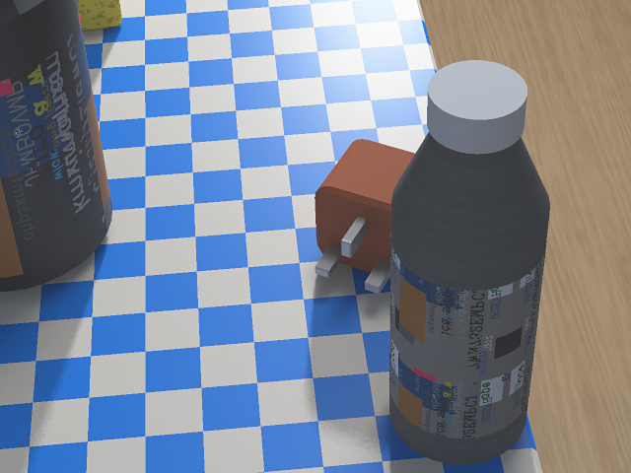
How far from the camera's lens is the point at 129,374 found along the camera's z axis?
0.542 meters

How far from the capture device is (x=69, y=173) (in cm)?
55.0

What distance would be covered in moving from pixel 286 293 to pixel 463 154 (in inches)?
6.53

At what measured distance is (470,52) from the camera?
2.196 metres

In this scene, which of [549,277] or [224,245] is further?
[549,277]

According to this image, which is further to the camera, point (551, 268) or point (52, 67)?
point (551, 268)

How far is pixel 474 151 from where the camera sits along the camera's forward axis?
42.0 centimetres

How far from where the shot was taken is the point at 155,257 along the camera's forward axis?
590 mm

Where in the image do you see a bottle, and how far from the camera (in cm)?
[466, 270], 43.9 cm

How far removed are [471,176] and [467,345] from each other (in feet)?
0.214

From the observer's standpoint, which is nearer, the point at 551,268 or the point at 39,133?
the point at 39,133

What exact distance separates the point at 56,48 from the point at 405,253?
6.26 inches

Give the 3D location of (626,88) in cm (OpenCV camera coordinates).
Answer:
(47.1, -22.5, 211.7)

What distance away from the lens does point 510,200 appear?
1.414 ft

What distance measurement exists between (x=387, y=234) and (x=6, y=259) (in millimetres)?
152

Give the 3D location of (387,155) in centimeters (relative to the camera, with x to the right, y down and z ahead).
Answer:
(3.0, -3.3, 57.1)

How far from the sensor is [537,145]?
202.4 cm

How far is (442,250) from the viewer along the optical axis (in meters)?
0.436
